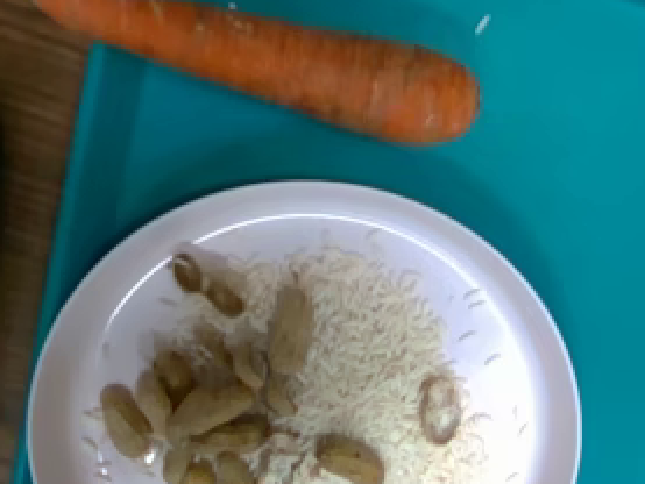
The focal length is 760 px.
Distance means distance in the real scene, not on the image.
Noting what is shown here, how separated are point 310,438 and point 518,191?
0.11 meters

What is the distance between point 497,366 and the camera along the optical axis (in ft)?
0.85

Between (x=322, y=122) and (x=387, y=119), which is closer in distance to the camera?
(x=387, y=119)

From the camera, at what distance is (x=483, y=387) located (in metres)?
0.26

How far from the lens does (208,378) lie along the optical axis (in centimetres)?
25.5

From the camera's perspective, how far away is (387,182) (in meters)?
0.25

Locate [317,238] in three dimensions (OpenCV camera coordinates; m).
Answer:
(-0.001, -0.001, 0.251)

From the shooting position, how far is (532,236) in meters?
0.26

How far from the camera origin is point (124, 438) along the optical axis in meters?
0.26

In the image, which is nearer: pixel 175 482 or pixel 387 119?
pixel 387 119

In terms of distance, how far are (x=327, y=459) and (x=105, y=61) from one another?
5.61 inches

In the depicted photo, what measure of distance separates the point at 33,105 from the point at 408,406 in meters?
0.16

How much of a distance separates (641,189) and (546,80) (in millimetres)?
51

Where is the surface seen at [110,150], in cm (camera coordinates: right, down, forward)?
(-6.6, -2.9, 24.8)

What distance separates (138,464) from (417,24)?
0.583ft

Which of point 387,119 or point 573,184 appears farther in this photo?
point 573,184

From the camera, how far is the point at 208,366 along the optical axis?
0.26 meters

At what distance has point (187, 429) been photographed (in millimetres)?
249

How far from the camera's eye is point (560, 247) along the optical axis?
0.845 feet

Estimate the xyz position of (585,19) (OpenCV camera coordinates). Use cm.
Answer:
(8.5, -7.1, 24.2)

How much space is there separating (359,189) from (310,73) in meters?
0.04
